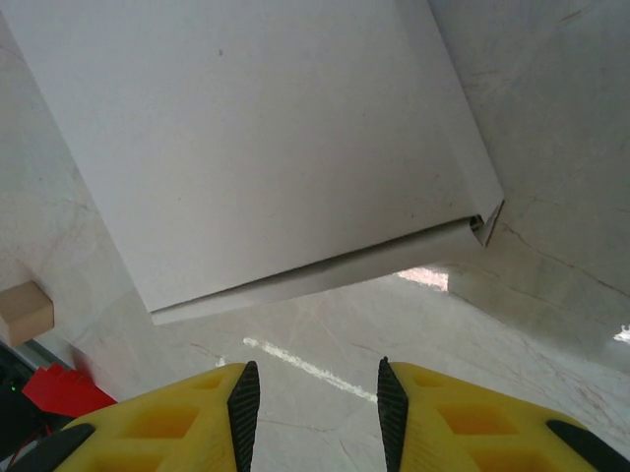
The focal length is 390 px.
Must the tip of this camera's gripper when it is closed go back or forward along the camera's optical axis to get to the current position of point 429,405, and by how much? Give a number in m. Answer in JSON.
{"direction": "back", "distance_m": 0.026}

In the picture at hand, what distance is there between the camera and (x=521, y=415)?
0.063 metres

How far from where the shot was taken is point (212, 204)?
4.27 inches

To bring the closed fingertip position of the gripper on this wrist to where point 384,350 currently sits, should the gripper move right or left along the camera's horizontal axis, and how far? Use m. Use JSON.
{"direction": "right", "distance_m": 0.023}

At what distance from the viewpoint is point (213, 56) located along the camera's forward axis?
0.092m

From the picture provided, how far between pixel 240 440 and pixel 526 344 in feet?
0.253

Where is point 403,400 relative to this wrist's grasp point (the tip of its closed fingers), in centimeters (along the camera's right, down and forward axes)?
(1.5, -0.6, -2.4)

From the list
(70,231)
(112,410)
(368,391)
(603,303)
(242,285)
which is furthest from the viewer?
(70,231)

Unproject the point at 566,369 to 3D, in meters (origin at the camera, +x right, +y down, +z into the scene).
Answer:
(0.066, 0.034, 0.099)

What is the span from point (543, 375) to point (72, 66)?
16.8cm

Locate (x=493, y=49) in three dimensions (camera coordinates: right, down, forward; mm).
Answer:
(41, -42, 86)

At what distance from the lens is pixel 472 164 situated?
75mm

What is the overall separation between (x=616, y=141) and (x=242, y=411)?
0.095 metres

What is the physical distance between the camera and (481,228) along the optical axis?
0.244 ft

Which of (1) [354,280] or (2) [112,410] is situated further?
(1) [354,280]

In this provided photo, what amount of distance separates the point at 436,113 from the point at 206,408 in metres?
0.066

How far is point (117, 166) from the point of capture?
0.420ft

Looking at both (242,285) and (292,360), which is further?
(292,360)

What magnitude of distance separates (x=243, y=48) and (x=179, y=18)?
0.021 metres

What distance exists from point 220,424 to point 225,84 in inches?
2.90

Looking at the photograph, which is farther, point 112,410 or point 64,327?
point 64,327

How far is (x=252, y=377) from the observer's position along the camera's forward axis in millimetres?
89

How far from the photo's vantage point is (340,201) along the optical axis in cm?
8.6

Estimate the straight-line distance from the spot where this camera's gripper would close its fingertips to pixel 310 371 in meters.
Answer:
0.063

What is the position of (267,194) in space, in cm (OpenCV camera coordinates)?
(-1.1, -1.1, 9.7)

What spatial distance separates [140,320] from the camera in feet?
0.715

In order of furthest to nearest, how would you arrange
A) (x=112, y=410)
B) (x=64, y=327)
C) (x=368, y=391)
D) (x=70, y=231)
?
1. (x=64, y=327)
2. (x=70, y=231)
3. (x=368, y=391)
4. (x=112, y=410)
